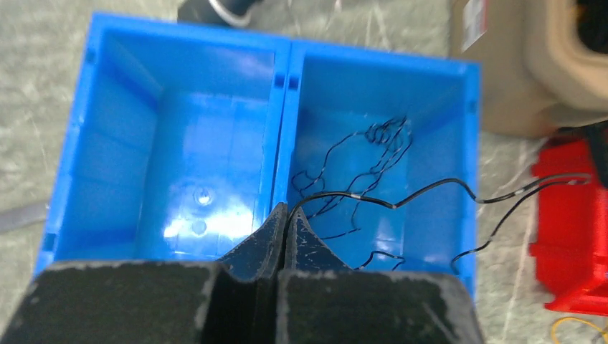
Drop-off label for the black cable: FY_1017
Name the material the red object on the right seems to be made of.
Plastic
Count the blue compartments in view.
Two
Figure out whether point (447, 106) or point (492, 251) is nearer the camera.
Point (447, 106).
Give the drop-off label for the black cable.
FY_1017
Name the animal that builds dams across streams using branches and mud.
Beaver
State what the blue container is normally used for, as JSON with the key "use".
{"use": "holding and sorting items"}
